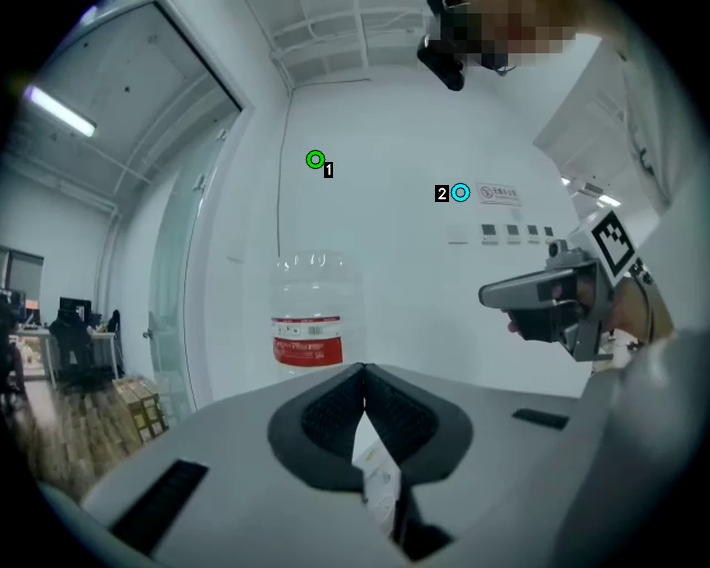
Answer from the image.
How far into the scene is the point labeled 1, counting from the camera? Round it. Roughly 77 centimetres.
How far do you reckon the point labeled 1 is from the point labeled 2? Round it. 76 centimetres
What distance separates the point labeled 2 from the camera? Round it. Maybe 64 centimetres.
